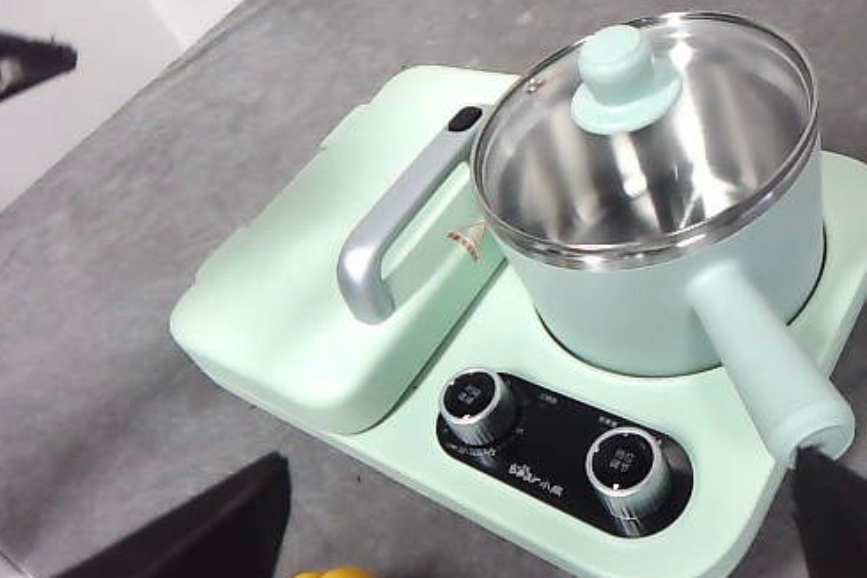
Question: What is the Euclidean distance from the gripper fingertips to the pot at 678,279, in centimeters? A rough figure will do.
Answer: 21 cm away.

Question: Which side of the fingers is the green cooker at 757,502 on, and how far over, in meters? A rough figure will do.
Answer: 0.09 m right.

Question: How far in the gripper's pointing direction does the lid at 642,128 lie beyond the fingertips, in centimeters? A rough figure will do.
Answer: Roughly 26 cm ahead of the tips.

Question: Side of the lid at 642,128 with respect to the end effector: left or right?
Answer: Hmm, right.

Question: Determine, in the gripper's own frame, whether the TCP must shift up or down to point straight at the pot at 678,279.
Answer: You'd move down.

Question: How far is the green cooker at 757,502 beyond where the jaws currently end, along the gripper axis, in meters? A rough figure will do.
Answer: That'd be 0.17 m.

